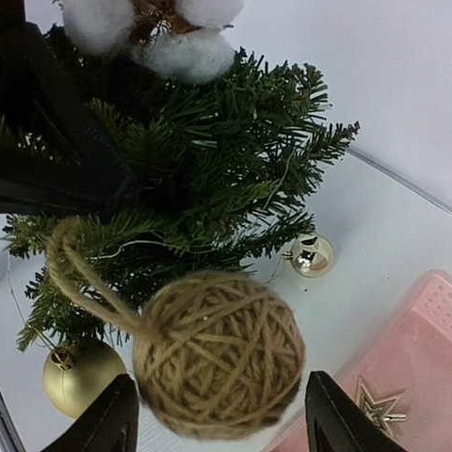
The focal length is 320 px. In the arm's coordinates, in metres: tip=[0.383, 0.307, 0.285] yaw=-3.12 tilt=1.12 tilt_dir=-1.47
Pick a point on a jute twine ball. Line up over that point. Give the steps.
Jute twine ball: pixel (218, 353)
Where the gripper would land: (222, 391)
Offset right in the image ≈ 0.004 m
Offset up in the image ≈ 0.006 m
Image right, in the arm's axes = (cos(yaw), sin(yaw)) = (cos(-3.12), sin(-3.12)) = (-1.000, -0.022)
Image up, in the arm's axes = (-sin(yaw), cos(yaw)) = (0.022, -1.000)
Move = offset right × image right + offset up × image up = 0.004 × (-1.000, -0.022) + 0.006 × (0.022, -1.000) = (-0.004, -0.006) m
Goal = tip + move = (0.383, 0.307) + (-0.004, -0.006) = (0.379, 0.301) m
Length of the move = √((-0.004)² + (-0.006)²) = 0.007 m
Lined up before moving (within 0.02 m)? 0.007 < 0.02, so yes
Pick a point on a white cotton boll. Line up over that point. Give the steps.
White cotton boll: pixel (198, 56)
Where the gripper would land: (222, 391)
Offset right in the image ≈ 0.001 m
Offset up in the image ≈ 0.104 m
Image right, in the arm's axes = (cos(yaw), sin(yaw)) = (cos(-3.12), sin(-3.12)) = (-1.000, -0.022)
Image up, in the arm's axes = (-sin(yaw), cos(yaw)) = (0.022, -1.000)
Move = offset right × image right + offset up × image up = 0.001 × (-1.000, -0.022) + 0.104 × (0.022, -1.000) = (0.001, -0.104) m
Goal = tip + move = (0.383, 0.307) + (0.001, -0.104) = (0.384, 0.203) m
Length of the move = √(0.001² + (-0.104)²) = 0.104 m
Lined up before moving (within 0.02 m)? 0.104 ≥ 0.02, so no
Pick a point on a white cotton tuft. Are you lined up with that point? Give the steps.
White cotton tuft: pixel (97, 25)
Where the gripper would land: (222, 391)
Offset right in the image ≈ -0.032 m
Offset up in the image ≈ 0.103 m
Image right, in the arm's axes = (cos(yaw), sin(yaw)) = (cos(-3.12), sin(-3.12)) = (-1.000, -0.022)
Image up, in the arm's axes = (-sin(yaw), cos(yaw)) = (0.022, -1.000)
Move = offset right × image right + offset up × image up = -0.032 × (-1.000, -0.022) + 0.103 × (0.022, -1.000) = (0.034, -0.102) m
Goal = tip + move = (0.383, 0.307) + (0.034, -0.102) = (0.417, 0.205) m
Length of the move = √(0.034² + (-0.102)²) = 0.108 m
Lined up (within 0.02 m)? 0.108 ≥ 0.02, so no
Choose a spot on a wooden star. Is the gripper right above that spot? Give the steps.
Wooden star: pixel (378, 409)
Where the gripper would land: (222, 391)
Offset right in the image ≈ 0.130 m
Offset up in the image ≈ -0.001 m
Image right, in the arm's axes = (cos(yaw), sin(yaw)) = (cos(-3.12), sin(-3.12)) = (-1.000, -0.022)
Image up, in the arm's axes = (-sin(yaw), cos(yaw)) = (0.022, -1.000)
Move = offset right × image right + offset up × image up = 0.130 × (-1.000, -0.022) + (-0.001) × (0.022, -1.000) = (-0.130, -0.002) m
Goal = tip + move = (0.383, 0.307) + (-0.130, -0.002) = (0.253, 0.305) m
Length of the move = √((-0.130)² + (-0.002)²) = 0.130 m
Lined up (within 0.02 m)? 0.130 ≥ 0.02, so no
